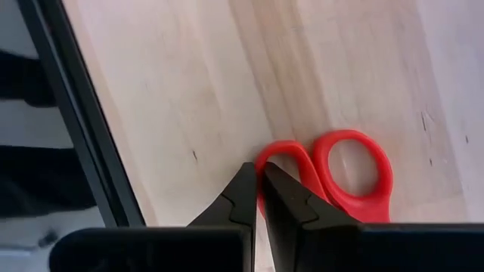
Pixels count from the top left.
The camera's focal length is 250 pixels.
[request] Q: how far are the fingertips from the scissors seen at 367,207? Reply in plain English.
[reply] The straight-line distance between the gripper tips and the scissors seen at 367,207 is 0.042 m.
